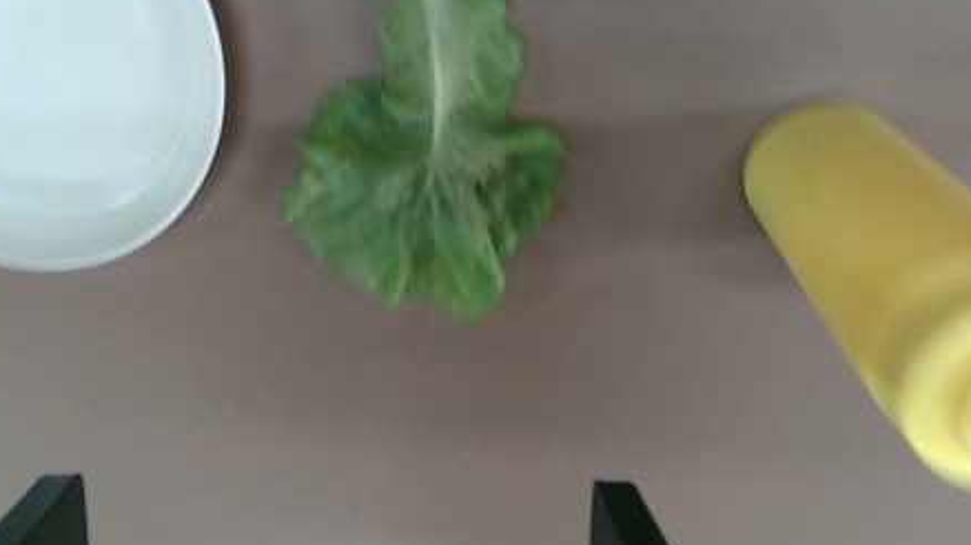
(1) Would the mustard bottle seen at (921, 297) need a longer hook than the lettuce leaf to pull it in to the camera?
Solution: No.
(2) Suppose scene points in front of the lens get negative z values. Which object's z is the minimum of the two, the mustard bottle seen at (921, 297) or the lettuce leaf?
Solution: The lettuce leaf.
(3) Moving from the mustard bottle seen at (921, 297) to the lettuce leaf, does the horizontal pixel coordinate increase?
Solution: No.
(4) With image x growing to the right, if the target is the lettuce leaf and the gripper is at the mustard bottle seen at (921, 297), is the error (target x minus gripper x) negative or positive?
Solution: Negative.
